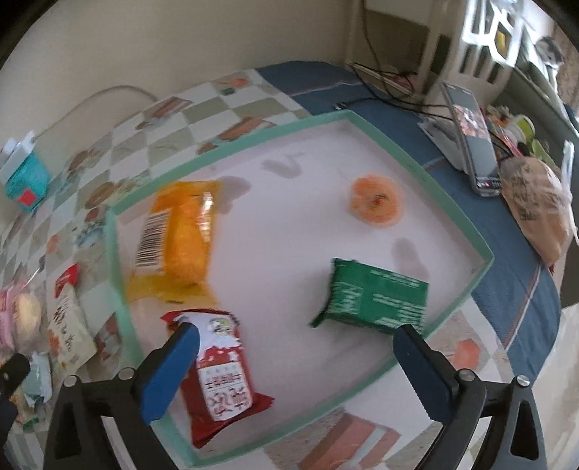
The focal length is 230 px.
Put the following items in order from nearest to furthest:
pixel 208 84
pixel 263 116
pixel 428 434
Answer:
pixel 428 434 < pixel 263 116 < pixel 208 84

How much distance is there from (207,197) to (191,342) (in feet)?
0.384

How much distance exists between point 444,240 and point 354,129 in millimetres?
165

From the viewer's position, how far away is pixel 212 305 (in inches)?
5.71

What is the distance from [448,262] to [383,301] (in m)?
0.098

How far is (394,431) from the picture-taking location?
11.1 cm

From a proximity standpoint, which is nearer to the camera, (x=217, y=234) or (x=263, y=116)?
(x=217, y=234)

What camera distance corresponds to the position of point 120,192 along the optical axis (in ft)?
0.750

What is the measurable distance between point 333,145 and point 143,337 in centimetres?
27.1

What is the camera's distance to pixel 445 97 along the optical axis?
0.725 ft

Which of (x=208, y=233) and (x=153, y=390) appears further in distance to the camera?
(x=208, y=233)

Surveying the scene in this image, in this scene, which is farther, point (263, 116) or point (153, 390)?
point (263, 116)

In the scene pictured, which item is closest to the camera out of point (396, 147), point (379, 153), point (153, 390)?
point (153, 390)

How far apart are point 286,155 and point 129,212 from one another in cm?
17.6

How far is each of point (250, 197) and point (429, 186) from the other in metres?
0.177

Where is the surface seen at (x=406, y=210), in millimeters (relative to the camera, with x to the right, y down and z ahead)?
(115, -26, 208)

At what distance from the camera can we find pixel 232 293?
16.8 centimetres

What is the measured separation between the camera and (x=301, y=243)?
189mm

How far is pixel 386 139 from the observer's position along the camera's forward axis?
22.5cm

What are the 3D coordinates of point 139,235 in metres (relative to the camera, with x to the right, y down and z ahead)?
(-0.147, -0.003, 0.195)

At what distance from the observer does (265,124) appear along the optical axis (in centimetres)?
27.7

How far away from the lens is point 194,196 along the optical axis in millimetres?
169

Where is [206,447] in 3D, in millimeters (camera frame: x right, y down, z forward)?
(-61, 150, 107)
